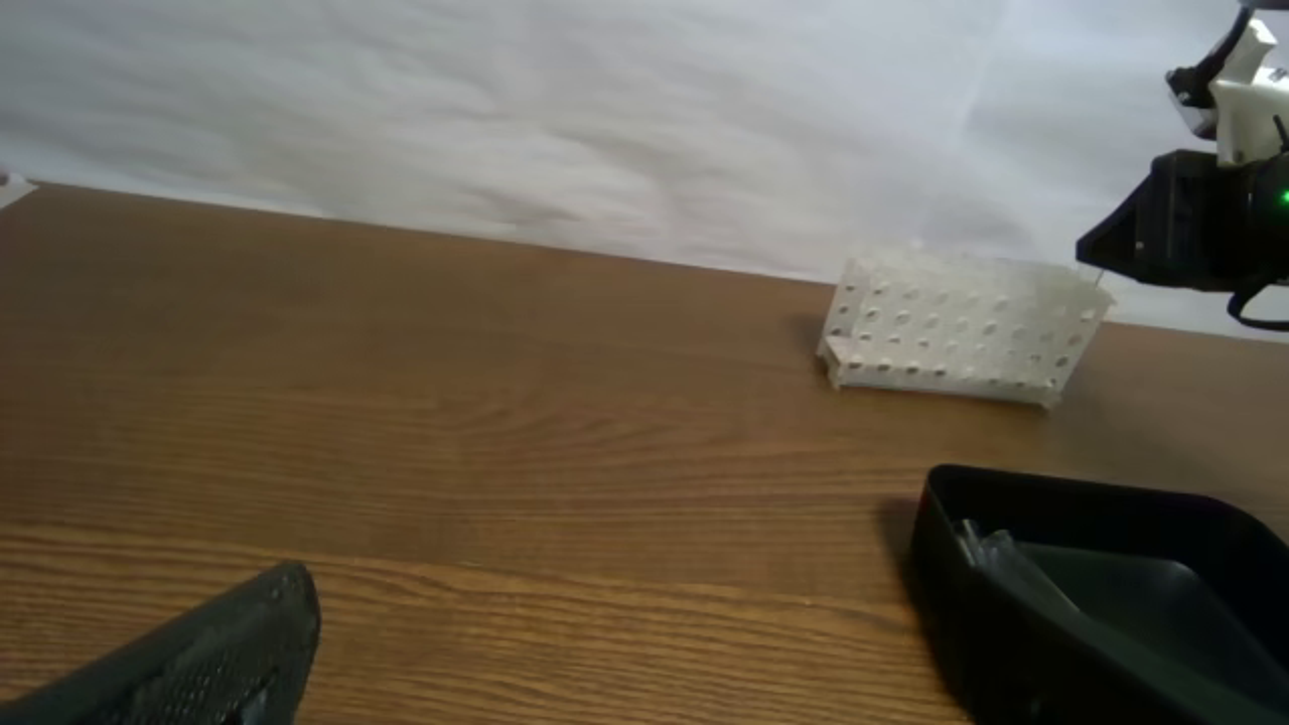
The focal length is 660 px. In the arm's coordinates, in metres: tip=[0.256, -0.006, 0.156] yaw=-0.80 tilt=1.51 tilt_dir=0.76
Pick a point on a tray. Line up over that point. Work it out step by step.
Tray: at (1086, 585)
Where the gripper would land: below the picture
Offset right in the picture ≈ 0.255 m
Offset up in the picture ≈ 0.185 m
Picture right, in the arm's axes = (cos(yaw), sin(yaw)) = (cos(-0.80), sin(-0.80)) = (0.697, -0.717)
Picture up, in the arm's axes = (-sin(yaw), cos(yaw)) = (0.717, 0.697)
Move = offset right * picture right + offset up * picture up = 0.255 * (0.697, -0.717) + 0.185 * (0.717, 0.697) = (0.310, -0.054) m
Goal = tip + move = (0.256, -0.006) + (0.310, -0.054) = (0.566, -0.060) m
Distance to move = sqrt(0.310^2 + (-0.054)^2) = 0.315 m
Lined up to begin with (within 0.02 m)? 0.315 >= 0.02, so no
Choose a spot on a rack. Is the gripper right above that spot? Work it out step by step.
Rack: at (959, 329)
Where the gripper would land: below the picture
Offset right in the picture ≈ 0.230 m
Offset up in the picture ≈ 0.361 m
Picture right, in the arm's axes = (cos(yaw), sin(yaw)) = (cos(-0.80), sin(-0.80)) = (0.697, -0.717)
Picture up, in the arm's axes = (-sin(yaw), cos(yaw)) = (0.717, 0.697)
Move = offset right * picture right + offset up * picture up = 0.230 * (0.697, -0.717) + 0.361 * (0.717, 0.697) = (0.419, 0.087) m
Goal = tip + move = (0.256, -0.006) + (0.419, 0.087) = (0.675, 0.081) m
Distance to move = sqrt(0.419^2 + 0.087^2) = 0.428 m
Lined up (within 0.02 m)? 0.428 >= 0.02, so no
